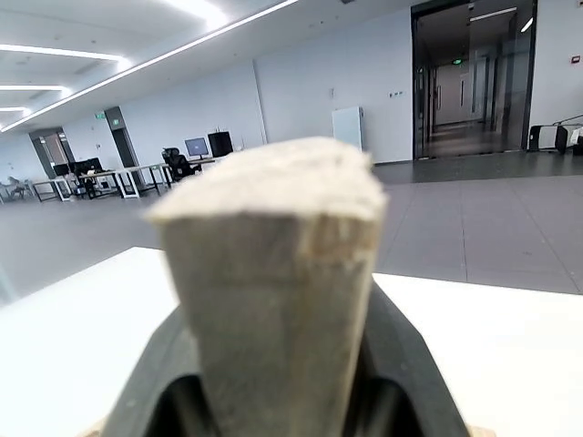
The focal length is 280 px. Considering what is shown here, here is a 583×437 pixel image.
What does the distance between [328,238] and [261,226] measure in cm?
1.2

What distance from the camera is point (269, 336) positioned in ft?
0.17

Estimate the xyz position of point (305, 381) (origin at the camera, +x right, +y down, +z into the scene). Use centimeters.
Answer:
(0.3, 2.9, 5.4)

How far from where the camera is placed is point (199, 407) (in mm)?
57

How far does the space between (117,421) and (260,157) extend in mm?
59

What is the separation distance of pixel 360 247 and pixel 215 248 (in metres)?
0.03

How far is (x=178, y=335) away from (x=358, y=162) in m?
0.06

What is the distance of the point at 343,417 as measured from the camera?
57mm

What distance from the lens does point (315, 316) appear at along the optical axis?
0.171 feet

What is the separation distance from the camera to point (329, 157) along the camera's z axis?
60mm

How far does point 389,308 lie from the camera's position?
6.8cm

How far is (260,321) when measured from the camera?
5.2 centimetres

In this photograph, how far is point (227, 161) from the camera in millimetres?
63

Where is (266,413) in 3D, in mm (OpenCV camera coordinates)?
(-5, 36, 56)

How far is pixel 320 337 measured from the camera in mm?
53

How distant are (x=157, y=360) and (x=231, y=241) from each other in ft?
0.11

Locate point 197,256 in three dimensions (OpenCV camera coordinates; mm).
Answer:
(-17, 4, 51)
